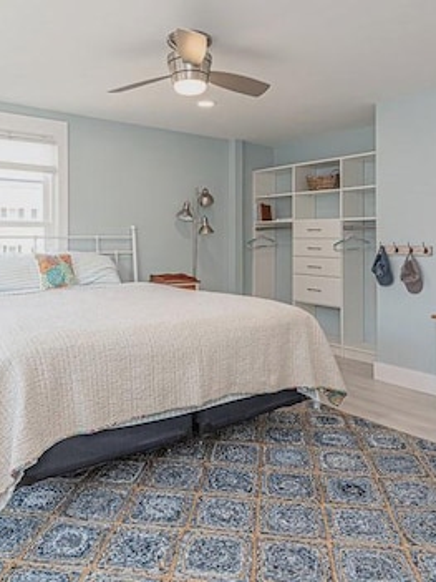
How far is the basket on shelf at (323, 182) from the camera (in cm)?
522.7
